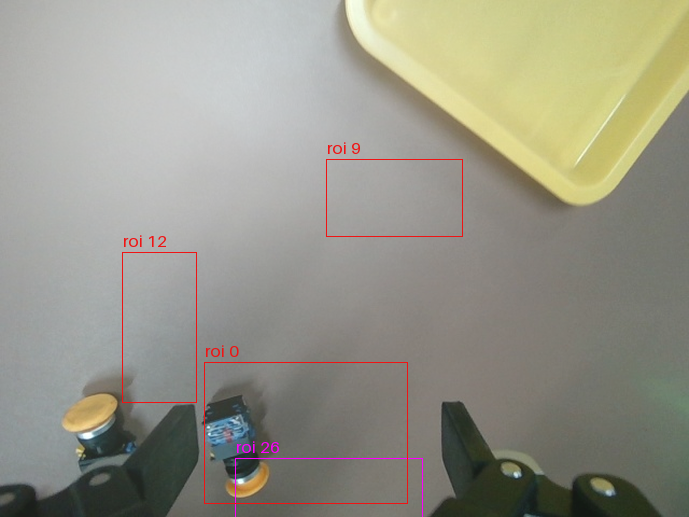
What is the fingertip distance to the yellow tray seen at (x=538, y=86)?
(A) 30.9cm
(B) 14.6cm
A
